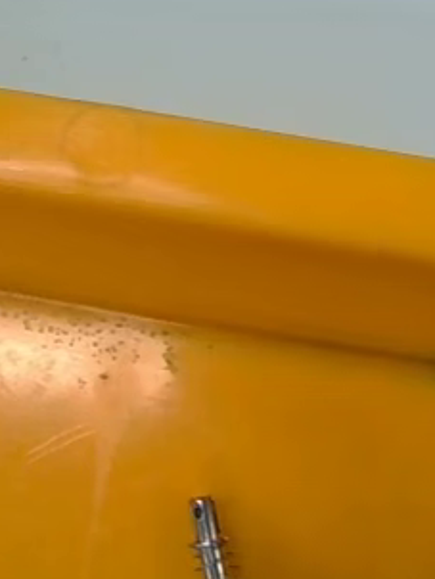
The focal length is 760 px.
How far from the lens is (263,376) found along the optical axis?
0.172m

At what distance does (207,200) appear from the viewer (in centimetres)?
11.1

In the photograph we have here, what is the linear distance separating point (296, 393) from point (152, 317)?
3.7 cm

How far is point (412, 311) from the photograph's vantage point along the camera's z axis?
0.136 metres

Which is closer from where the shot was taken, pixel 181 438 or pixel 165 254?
pixel 165 254

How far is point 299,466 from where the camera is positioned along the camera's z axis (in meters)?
0.167

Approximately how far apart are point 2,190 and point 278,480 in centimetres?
9.0

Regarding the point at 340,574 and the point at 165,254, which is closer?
the point at 165,254

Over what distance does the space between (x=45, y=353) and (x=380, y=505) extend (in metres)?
0.084

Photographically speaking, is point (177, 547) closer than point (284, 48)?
Yes

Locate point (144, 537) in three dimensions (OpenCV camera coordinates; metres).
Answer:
(-0.016, 0.056, 0.164)

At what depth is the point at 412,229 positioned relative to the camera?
11.0 centimetres

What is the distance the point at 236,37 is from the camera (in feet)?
0.637

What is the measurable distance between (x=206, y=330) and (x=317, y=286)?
0.048 m

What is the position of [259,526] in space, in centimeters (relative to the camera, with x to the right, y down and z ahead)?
(0.9, 5.3, 16.4)

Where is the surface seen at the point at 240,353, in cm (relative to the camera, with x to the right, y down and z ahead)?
(0.5, 1.5, 17.3)

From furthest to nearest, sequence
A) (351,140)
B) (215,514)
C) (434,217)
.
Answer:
(351,140), (215,514), (434,217)

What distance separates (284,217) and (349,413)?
73 mm

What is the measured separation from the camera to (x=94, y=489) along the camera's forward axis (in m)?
0.166

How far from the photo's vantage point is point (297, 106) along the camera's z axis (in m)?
0.190

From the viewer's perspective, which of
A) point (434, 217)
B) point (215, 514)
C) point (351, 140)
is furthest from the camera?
point (351, 140)

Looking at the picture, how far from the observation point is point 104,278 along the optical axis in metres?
0.151

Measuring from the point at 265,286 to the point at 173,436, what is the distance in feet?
0.165
